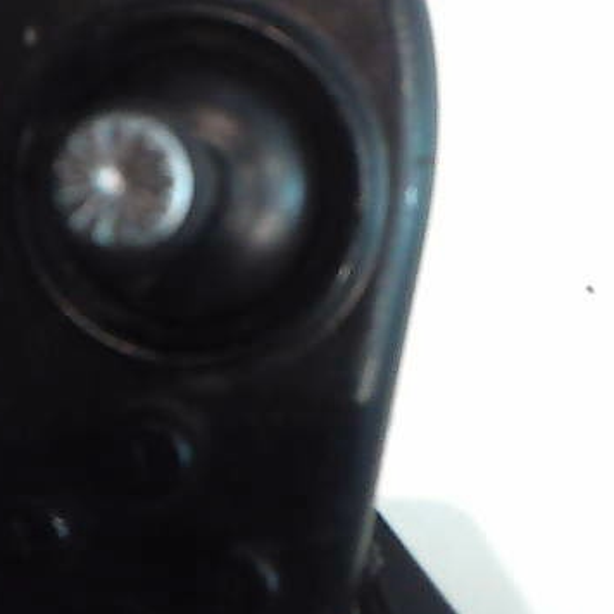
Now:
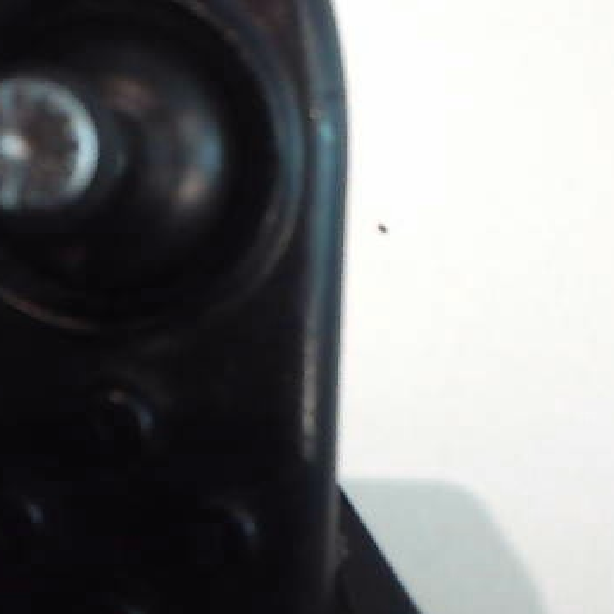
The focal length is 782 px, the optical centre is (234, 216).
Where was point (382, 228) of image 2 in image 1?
[583, 290]
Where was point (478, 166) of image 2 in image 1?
out of view
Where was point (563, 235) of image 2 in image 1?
out of view
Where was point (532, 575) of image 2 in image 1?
out of view
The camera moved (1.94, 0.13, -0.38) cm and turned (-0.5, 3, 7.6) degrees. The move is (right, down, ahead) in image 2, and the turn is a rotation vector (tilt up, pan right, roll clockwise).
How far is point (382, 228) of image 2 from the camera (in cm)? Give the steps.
Match in image 1: (583, 290)
Lens distortion: small
Without the rotation = (583, 290) rotated by (0.5, -3, -7.6) degrees = (541, 239)
Disparity in x = 541 - 382 = 159 px
Pixels from centre = 541 - 234 = 307 px
Depth = (focal length × move right - pixels from centre × move ahead) / disparity = (782 × 1.94 - 307 × (-0.38)) / 159 = (1517.08 - (-116.66)) / 159 = 1633.74 / 159 = 10.3 cm
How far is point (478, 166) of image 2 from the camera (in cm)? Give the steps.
Match in image 1: out of view, so can't triangulate
Estimated depth ≈ 10.0 cm
